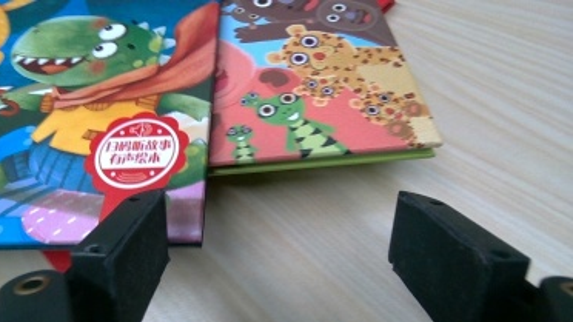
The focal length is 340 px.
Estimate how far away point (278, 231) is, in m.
0.143
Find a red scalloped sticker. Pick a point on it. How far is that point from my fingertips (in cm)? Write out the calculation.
Where the fingertips would meet: pixel (272, 204), depth ≈ 11.2 cm
Red scalloped sticker: pixel (136, 157), depth ≈ 10.6 cm
Ahead = object depth - fingertip depth = 10.6 - 11.2 = -0.6 cm
Right of the fingertips ≈ -4.3 cm
Down from the fingertips ≈ -1.5 cm
Distance = √(ahead² + right² + down²) = √((-0.6)² + (-4.3)² + (-1.5)²) = 4.6 cm
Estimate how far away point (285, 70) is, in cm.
14.9
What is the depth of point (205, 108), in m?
0.133
